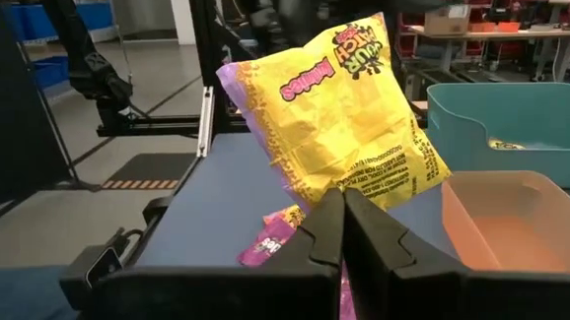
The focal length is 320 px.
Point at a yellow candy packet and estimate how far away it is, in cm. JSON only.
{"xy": [337, 113], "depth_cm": 12.0}
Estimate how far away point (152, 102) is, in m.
3.31
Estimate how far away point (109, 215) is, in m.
1.73
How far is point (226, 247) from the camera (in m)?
0.39
